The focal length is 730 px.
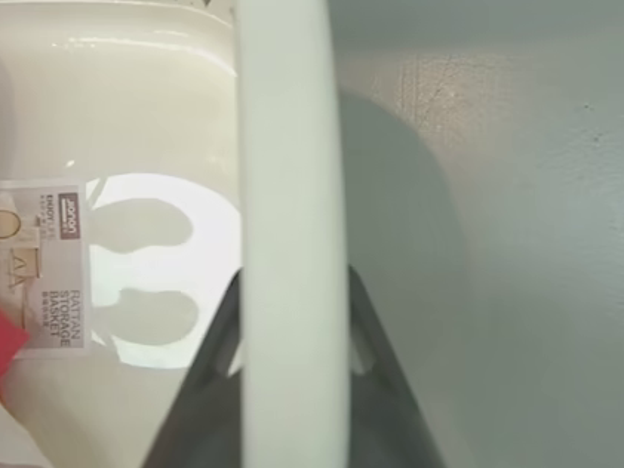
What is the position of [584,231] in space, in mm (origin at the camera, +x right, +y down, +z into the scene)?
(99, -1, 266)

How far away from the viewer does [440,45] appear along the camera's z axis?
0.274 metres

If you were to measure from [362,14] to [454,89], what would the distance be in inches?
1.76

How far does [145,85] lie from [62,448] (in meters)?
0.123

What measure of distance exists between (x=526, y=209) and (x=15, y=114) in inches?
7.21

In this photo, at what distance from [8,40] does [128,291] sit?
96 mm

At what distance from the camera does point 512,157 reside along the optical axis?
0.882 ft

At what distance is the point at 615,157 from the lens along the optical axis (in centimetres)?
26.6

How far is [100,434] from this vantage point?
0.765 ft

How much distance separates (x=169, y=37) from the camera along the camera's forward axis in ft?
0.822

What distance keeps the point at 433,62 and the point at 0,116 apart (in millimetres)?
154

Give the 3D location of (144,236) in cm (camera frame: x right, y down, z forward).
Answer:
(-5.7, 0.1, 24.9)

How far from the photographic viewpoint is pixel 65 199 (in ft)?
0.835

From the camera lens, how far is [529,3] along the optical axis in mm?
273

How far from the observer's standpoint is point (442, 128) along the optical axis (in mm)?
268

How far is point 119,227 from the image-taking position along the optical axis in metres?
0.251

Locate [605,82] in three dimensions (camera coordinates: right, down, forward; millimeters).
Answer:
(106, -55, 268)

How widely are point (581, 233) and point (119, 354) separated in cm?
16.8
